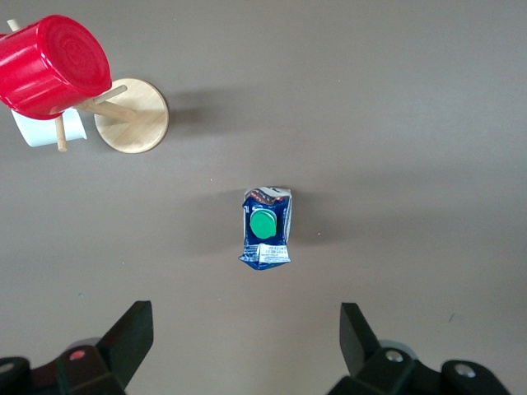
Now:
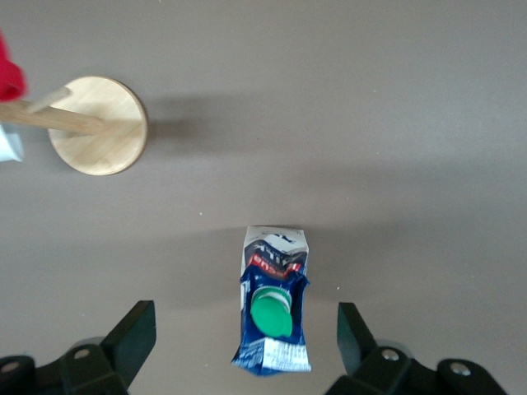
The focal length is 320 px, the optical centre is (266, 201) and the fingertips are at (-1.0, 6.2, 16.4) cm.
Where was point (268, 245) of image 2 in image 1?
[262, 191]
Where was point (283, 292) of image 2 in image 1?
[271, 212]
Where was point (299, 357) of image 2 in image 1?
[282, 253]
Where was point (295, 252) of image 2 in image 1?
[281, 196]
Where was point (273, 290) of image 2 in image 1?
[264, 210]
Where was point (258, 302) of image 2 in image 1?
[254, 217]
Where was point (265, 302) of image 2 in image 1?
[259, 216]
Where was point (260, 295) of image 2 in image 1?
[255, 213]
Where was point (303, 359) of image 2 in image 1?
[285, 253]
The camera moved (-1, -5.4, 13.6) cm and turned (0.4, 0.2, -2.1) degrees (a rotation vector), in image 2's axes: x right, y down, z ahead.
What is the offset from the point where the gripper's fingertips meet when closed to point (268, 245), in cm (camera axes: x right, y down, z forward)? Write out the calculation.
In image 1: (262, 191)
Lens distortion: small
With the camera's turn undone = (262, 191) rotated by (-0.4, -0.2, 2.1) degrees = (261, 193)
Shift in y = 193 - 245 = -52 px
Pixels from centre = 193 - 201 = -8 px
Depth = (focal length * move down - pixels from centre * move ahead) / shift = (320 * (-5.4) - (-8) * 13.6) / (-52) = (-1728 - (-108.8)) / (-52) = -1619.2 / (-52) = 31.1 cm
Right of the camera: about 0.3 cm
Down from the camera: about 4.4 cm
From the fingertips = (right, down, depth) - fingertips = (0.3, 4.4, 31.1) - (-1.0, 6.2, 16.4) = (1.3, -1.8, 14.7) cm
Would the fingertips close on that exact spot? no
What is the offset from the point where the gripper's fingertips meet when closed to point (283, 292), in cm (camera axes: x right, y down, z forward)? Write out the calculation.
In image 1: (271, 212)
Lens distortion: small
With the camera's turn undone = (271, 212) rotated by (-0.4, -0.2, 2.1) degrees = (269, 214)
Shift in y = 214 - 292 = -78 px
Pixels from centre = 214 - 201 = 13 px
Depth = (focal length * move down - pixels from centre * move ahead) / shift = (320 * (-5.4) - 13 * 13.6) / (-78) = (-1728 - 176.8) / (-78) = -1904.8 / (-78) = 24.4 cm
Right of the camera = (x - centre x) * depth / focal length = (283 - 266) * 24.4 / 320 = 1.3 cm
Down from the camera = (y - centre y) * depth / focal length = (292 - 201) * 24.4 / 320 = 6.9 cm
From the fingertips = (right, down, depth) - fingertips = (1.3, 6.9, 24.4) - (-1.0, 6.2, 16.4) = (2.3, 0.7, 8.0) cm
Would the fingertips close on that exact spot? no
